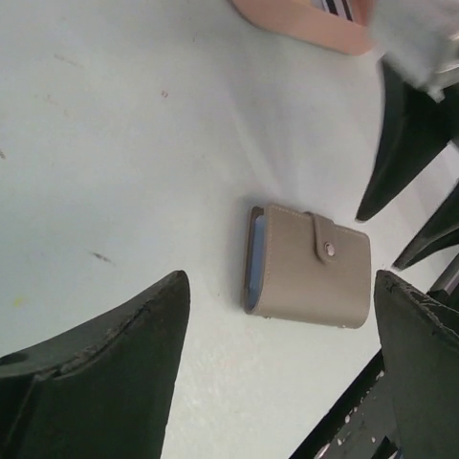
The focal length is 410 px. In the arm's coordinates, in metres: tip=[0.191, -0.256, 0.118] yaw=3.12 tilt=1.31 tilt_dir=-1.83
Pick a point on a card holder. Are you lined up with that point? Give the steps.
Card holder: pixel (307, 273)
Going straight down, the gripper lands at: (152, 313)
Gap right in the image ≈ 0.096 m
Gap up in the image ≈ 0.034 m
Image right, in the arm's axes = (cos(yaw), sin(yaw)) = (cos(3.12), sin(3.12)) = (-1.000, 0.022)
Image up, in the arm's axes = (-sin(yaw), cos(yaw)) = (-0.022, -1.000)
Move = gap right × image right + gap up × image up = 0.096 × (-1.000, 0.022) + 0.034 × (-0.022, -1.000) = (-0.097, -0.032) m
New position = tip + move = (0.191, -0.256) + (-0.097, -0.032) = (0.094, -0.288) m
Distance to move = √((-0.097)² + (-0.032)²) = 0.102 m
Lined up (within 0.02 m)? 0.102 ≥ 0.02, so no
